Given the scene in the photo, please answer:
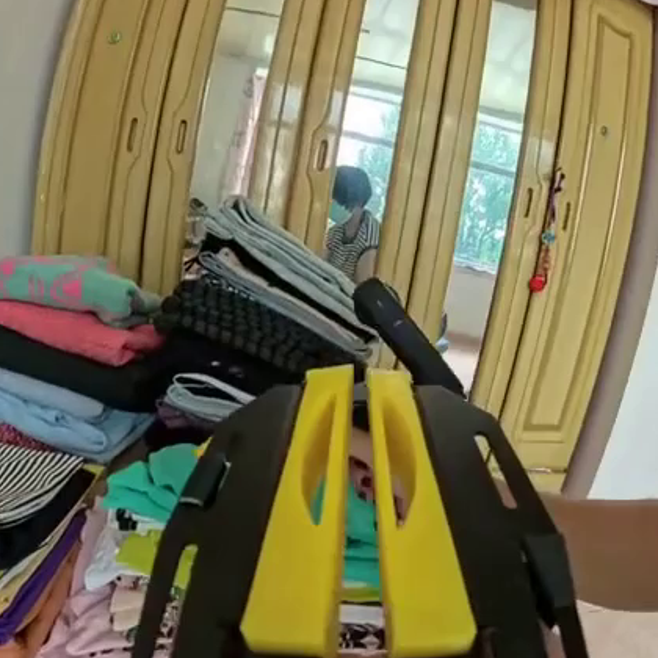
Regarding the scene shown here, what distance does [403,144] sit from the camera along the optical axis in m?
1.441

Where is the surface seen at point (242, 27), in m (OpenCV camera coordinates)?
(-0.314, -1.061, 1.349)

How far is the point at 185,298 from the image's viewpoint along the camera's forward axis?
1066 millimetres

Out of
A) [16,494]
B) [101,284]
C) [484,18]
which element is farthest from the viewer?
[484,18]

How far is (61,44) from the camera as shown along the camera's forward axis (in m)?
1.294

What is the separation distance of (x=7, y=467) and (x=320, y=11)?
63.67 inches

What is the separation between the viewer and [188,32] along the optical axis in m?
1.311

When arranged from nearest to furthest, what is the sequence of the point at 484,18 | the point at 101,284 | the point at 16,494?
the point at 16,494
the point at 101,284
the point at 484,18

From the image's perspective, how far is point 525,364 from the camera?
158.1 cm

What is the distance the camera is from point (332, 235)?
152.0cm

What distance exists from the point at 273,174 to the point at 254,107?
250mm

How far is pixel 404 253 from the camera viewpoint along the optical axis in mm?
1502

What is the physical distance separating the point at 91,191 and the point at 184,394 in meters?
0.853

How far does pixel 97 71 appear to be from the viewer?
130.1 cm

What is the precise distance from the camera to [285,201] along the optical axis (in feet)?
4.791

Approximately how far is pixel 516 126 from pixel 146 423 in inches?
62.68

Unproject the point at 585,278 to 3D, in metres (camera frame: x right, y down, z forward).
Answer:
(0.988, -0.221, 1.538)

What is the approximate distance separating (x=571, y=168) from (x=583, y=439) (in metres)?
1.105

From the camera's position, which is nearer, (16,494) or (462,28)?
(16,494)

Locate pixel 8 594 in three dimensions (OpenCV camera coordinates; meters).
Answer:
(-0.460, 0.349, 0.447)

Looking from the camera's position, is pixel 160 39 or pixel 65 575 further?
pixel 160 39

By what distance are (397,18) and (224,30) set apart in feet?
1.988

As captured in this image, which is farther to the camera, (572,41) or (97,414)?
(572,41)
